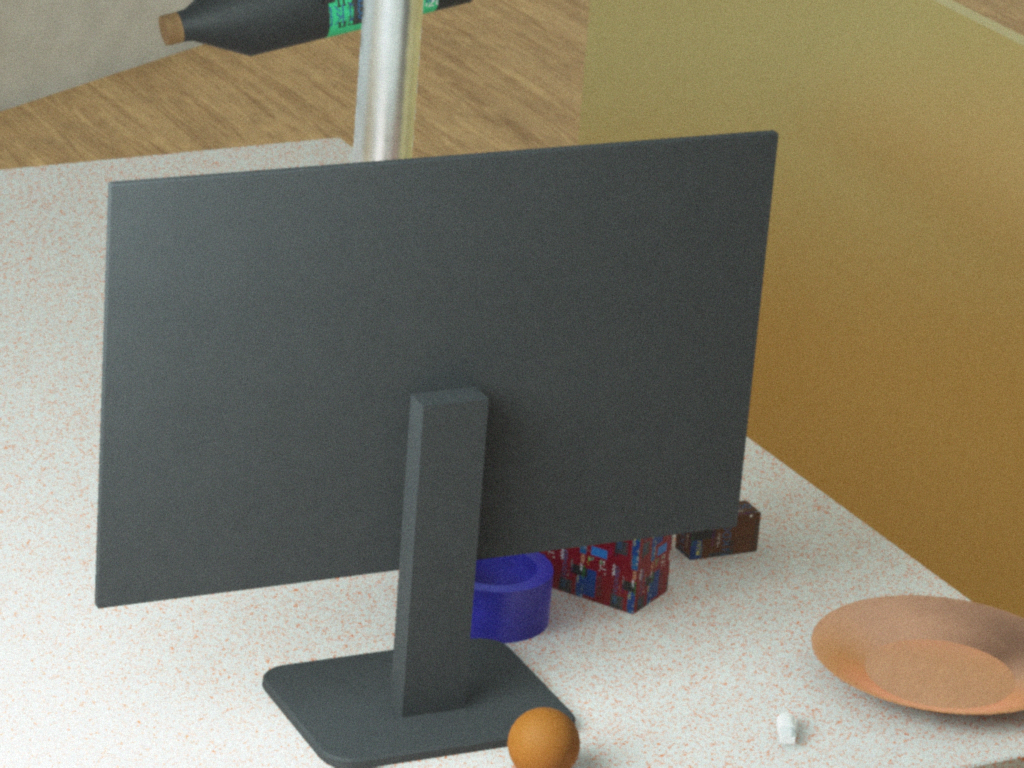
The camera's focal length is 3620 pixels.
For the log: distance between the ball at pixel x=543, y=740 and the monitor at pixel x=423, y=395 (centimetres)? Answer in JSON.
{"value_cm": 28}
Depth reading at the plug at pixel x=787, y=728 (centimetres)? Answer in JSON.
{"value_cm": 291}
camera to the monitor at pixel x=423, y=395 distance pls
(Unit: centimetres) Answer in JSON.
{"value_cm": 280}
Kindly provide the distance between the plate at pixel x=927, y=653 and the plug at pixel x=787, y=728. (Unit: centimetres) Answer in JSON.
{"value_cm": 22}
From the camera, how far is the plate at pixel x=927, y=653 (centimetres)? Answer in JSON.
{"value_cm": 308}
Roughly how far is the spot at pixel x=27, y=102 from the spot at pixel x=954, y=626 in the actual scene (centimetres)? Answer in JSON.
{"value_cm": 399}
